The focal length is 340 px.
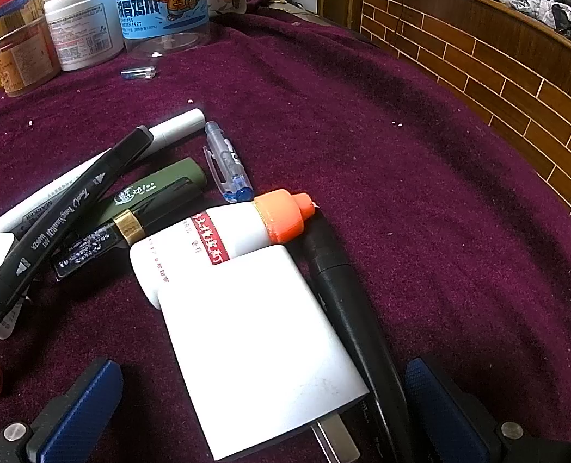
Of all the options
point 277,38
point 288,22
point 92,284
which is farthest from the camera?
point 288,22

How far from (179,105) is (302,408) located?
0.218m

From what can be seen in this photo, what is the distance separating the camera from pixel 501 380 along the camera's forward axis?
10.3 centimetres

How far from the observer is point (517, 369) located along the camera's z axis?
105mm

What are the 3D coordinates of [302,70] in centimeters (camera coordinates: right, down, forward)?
(1.6, -13.6, 25.9)

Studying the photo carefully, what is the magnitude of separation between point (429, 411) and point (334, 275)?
0.191 feet

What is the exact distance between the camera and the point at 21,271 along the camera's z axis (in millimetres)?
98

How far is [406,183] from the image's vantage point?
174 millimetres

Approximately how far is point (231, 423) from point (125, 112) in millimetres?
230

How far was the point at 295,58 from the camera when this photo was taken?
0.270 meters

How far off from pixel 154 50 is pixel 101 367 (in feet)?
1.053

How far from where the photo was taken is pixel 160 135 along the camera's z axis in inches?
7.10

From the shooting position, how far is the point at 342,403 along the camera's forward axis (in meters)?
0.077

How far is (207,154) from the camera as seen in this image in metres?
0.174

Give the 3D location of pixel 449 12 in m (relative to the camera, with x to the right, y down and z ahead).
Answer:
(0.429, -0.576, 0.653)

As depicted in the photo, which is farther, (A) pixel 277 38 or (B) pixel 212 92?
(A) pixel 277 38

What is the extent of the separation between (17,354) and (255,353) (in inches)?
4.23

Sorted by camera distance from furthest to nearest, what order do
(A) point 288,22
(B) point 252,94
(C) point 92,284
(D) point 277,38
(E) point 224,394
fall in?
(A) point 288,22 → (D) point 277,38 → (B) point 252,94 → (C) point 92,284 → (E) point 224,394

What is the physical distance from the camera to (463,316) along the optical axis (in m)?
0.123

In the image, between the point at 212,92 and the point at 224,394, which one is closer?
the point at 224,394

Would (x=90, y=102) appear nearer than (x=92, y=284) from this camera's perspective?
No

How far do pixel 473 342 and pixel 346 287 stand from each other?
60 mm

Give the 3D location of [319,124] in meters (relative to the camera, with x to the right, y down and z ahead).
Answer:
(0.023, -0.070, 0.208)
